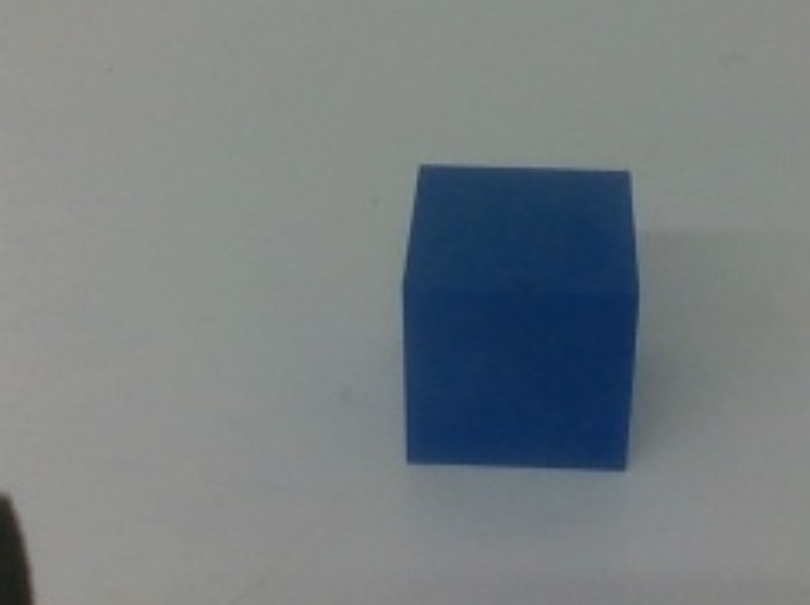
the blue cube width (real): 4.9 centimeters.
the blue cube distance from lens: 32.4 centimeters.
